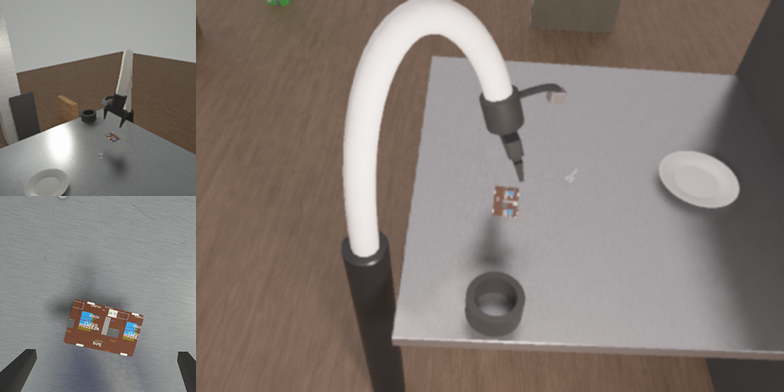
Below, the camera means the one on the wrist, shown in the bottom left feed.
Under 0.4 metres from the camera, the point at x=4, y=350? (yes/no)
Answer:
Yes
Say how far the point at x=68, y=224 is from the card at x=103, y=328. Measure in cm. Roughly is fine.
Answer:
12 centimetres
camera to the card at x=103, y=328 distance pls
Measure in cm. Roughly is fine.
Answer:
25 centimetres
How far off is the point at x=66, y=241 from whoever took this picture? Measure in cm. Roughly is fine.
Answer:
24 centimetres
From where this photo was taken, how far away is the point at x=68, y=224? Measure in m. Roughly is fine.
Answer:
0.23 metres
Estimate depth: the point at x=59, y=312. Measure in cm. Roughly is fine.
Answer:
25 centimetres
